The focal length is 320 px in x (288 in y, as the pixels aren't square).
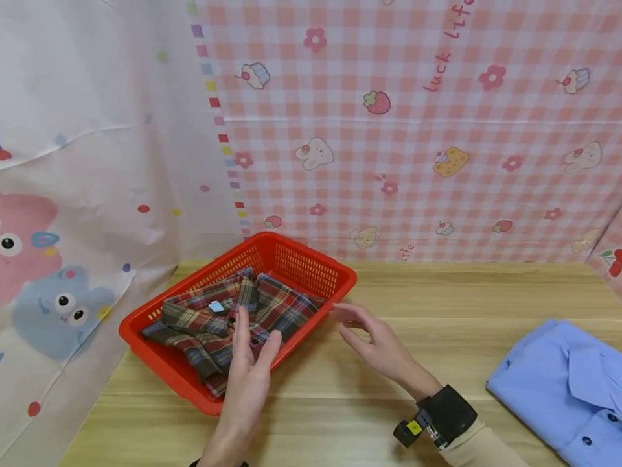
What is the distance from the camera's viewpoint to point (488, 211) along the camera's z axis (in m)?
0.66

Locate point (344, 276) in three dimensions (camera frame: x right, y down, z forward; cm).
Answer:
(6.6, 9.2, 62.3)

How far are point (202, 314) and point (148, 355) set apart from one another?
110 mm

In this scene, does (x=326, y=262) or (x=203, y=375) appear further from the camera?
(x=326, y=262)

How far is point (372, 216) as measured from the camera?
698 millimetres

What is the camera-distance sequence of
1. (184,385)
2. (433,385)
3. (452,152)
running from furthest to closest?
(452,152) → (184,385) → (433,385)

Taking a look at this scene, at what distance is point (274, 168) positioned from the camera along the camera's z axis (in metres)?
0.64

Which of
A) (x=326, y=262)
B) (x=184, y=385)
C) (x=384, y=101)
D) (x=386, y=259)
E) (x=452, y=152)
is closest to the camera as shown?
(x=184, y=385)

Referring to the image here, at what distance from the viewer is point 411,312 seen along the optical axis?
2.230 feet

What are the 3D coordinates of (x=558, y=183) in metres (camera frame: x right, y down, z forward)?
(0.492, -0.111, 0.602)

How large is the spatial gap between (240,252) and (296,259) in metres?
0.12

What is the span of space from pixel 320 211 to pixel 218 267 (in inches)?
9.61

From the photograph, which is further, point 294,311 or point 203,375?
point 294,311

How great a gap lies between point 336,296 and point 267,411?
0.23 metres

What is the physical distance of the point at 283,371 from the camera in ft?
1.91

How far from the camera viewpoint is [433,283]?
733 millimetres

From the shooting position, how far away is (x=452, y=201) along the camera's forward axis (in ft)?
2.16

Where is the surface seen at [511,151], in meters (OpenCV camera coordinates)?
(0.370, -0.169, 0.568)

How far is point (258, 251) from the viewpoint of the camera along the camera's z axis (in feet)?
2.48

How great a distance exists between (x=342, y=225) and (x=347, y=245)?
6.7cm

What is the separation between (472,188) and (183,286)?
0.60 metres

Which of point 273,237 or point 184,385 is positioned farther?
point 273,237

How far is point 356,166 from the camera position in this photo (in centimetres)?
62.1
